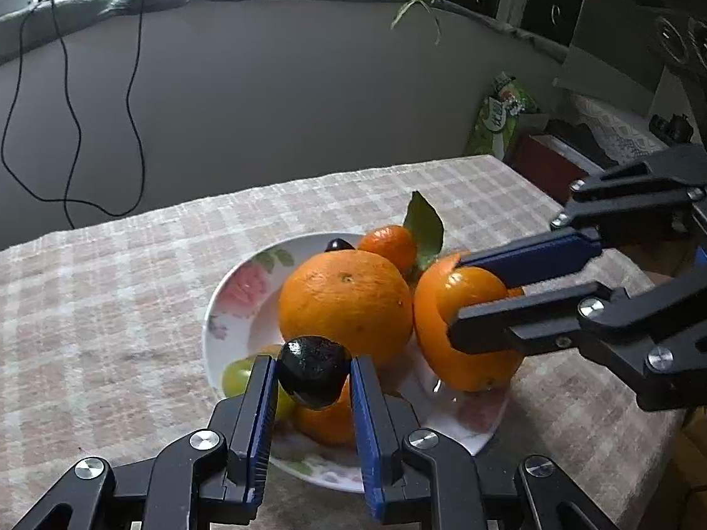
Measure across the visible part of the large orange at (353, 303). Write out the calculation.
Physical size: about 6.9 cm
Edges: (284, 284), (411, 320)
Apparent size = sqrt((411 - 284)^2 + (320 - 284)^2) = 132 px
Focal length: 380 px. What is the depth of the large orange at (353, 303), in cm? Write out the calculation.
Depth = focal length * physical size / apparent size = 380 * 6.9 / 132 = 19.9 cm
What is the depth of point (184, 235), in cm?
30.1
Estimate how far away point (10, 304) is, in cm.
22.2
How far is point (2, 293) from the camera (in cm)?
22.7
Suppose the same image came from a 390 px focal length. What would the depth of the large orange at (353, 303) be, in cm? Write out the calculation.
Depth = focal length * physical size / apparent size = 390 * 6.9 / 132 = 20.4 cm
